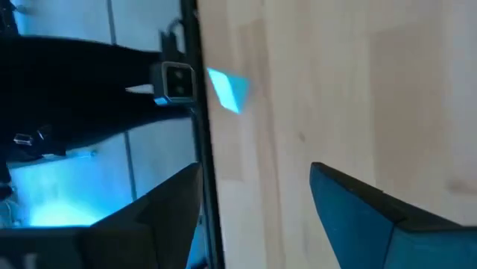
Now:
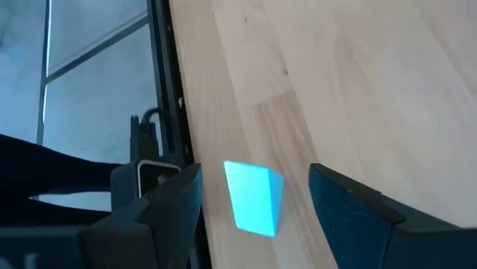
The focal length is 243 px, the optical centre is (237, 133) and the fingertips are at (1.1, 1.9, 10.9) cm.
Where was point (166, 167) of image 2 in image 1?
[183, 67]
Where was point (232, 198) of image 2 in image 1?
[217, 92]
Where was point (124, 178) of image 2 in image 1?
[158, 74]
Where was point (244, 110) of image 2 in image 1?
[233, 29]
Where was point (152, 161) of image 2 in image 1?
[174, 63]
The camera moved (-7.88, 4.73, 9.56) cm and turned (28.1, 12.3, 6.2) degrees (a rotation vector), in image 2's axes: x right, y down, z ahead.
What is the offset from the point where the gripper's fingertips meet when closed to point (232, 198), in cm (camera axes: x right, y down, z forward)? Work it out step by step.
Same point in image 1: (217, 92)
Lens distortion: small
With the camera's turn undone = (217, 92) rotated by (-28.1, -12.3, -6.2) degrees = (162, 221)
Shift in x = 162 - 232 = -70 px
Pixels from centre = 162 - 237 = -75 px
Depth = (focal length · move right - pixels from centre · move ahead) / shift = (243 · (-7.88) - (-75) · 9.56) / (-70) = (-1914.84 - (-717)) / (-70) = -1197.84 / (-70) = 17.1 cm
Right of the camera = (x - centre x) · depth / focal length = (232 - 237) · 17.1 / 243 = -0.4 cm
Down from the camera = (y - centre y) · depth / focal length = (198 - 133) · 17.1 / 243 = 4.6 cm
From the fingertips = (right, down, depth) - fingertips = (-0.4, 4.6, 17.1) - (1.1, 1.9, 10.9) = (-1.5, 2.7, 6.2) cm
Between the fingers? no
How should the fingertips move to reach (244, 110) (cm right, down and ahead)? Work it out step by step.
Same point in image 1: (233, 29)
Lens distortion: small
With the camera's turn undone = (233, 29) rotated by (-28.1, -12.3, -6.2) degrees = (177, 157)
Shift in x = 177 - 244 = -67 px
Pixels from centre = 177 - 237 = -60 px
Depth = (focal length · move right - pixels from centre · move ahead) / shift = (243 · (-7.88) - (-60) · 9.56) / (-67) = (-1914.84 - (-573.6)) / (-67) = -1341.24 / (-67) = 20.0 cm
Right of the camera = (x - centre x) · depth / focal length = (244 - 237) · 20.0 / 243 = 0.6 cm
Down from the camera = (y - centre y) · depth / focal length = (110 - 133) · 20.0 / 243 = -1.9 cm
From the fingertips = (right, down, depth) - fingertips = (0.6, -1.9, 20.0) - (1.1, 1.9, 10.9) = (-0.5, -3.8, 9.1) cm
Between the fingers? no
